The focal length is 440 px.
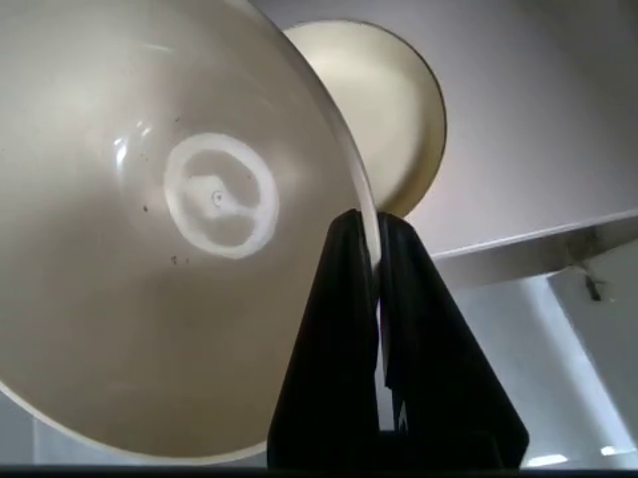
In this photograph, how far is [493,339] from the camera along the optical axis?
0.582m

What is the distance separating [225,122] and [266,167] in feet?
0.082

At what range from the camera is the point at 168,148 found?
7.67 inches

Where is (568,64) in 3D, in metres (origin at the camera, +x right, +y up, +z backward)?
(0.156, 0.109, -0.262)

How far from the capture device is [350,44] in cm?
30.2

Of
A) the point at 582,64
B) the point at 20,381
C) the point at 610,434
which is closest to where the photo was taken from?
the point at 20,381

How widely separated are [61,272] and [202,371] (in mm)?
73

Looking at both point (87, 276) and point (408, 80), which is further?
point (408, 80)

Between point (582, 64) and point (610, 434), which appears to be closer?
point (582, 64)

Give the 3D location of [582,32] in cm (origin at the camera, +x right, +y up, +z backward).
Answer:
(16.6, 13.0, -26.4)

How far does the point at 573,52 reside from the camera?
0.861 ft

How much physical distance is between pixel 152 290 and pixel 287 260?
66 mm

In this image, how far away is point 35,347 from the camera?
6.88 inches

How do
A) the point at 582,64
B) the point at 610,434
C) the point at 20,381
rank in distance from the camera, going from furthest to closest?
1. the point at 610,434
2. the point at 582,64
3. the point at 20,381

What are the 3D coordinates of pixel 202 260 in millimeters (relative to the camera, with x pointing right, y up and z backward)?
(-54, -10, -206)

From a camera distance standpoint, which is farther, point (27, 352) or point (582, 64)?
point (582, 64)

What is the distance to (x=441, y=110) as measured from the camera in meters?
0.271

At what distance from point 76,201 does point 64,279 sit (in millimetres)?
34

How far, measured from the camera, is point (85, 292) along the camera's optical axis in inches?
7.58

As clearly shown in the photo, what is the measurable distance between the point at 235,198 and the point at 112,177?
0.055m

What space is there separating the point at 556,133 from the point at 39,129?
0.268 m

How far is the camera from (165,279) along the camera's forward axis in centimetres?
20.4

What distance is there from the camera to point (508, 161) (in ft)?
0.851
